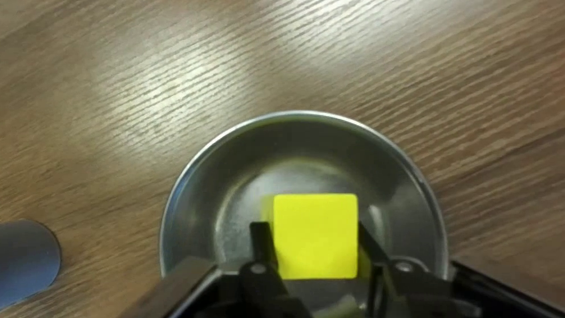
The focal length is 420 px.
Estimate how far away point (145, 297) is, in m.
0.111
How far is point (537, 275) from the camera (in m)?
0.214
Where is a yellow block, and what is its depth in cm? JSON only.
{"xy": [315, 228], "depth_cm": 15.7}
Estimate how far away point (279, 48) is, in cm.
22.9
